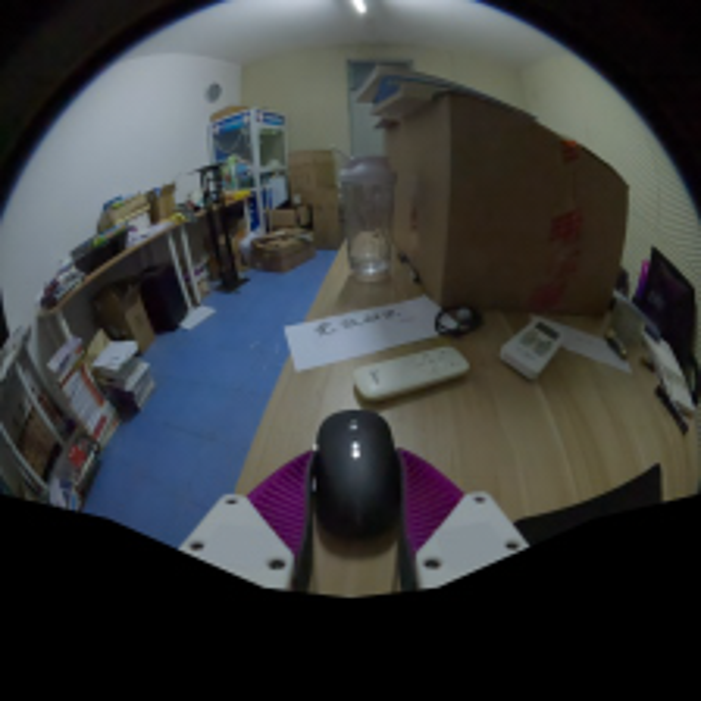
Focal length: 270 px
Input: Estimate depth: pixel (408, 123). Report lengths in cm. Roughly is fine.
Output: 34
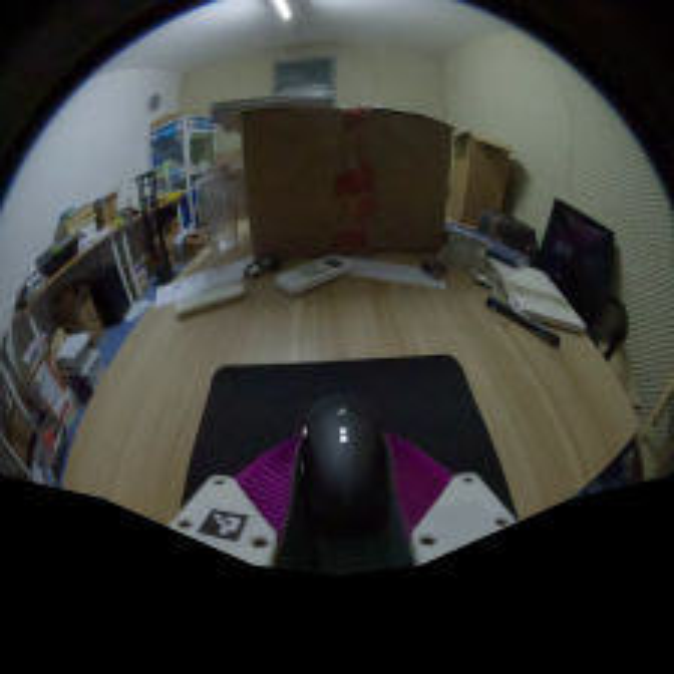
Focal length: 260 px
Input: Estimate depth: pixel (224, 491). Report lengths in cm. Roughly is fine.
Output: 9
